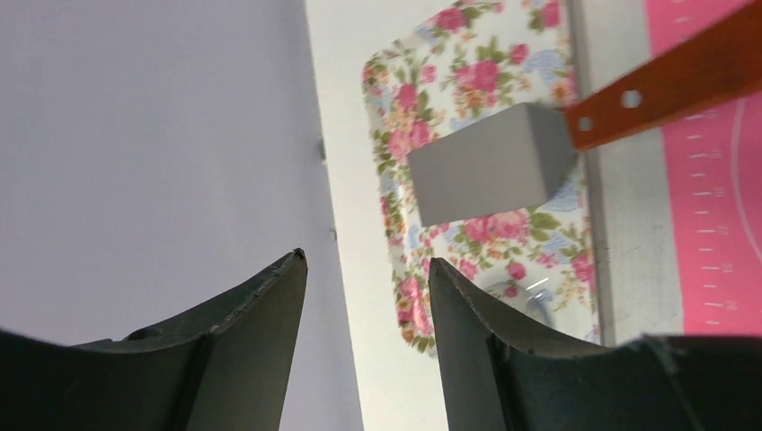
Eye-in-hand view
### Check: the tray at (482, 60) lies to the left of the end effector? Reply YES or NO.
NO.

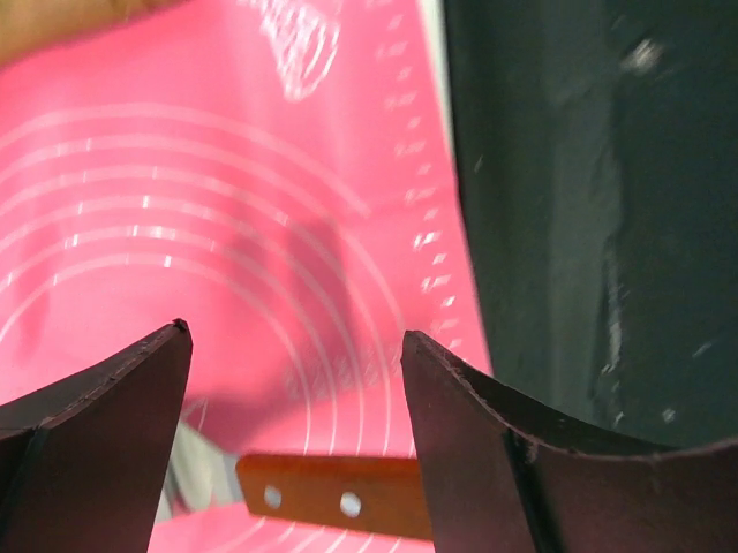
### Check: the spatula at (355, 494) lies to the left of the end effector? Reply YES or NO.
NO.

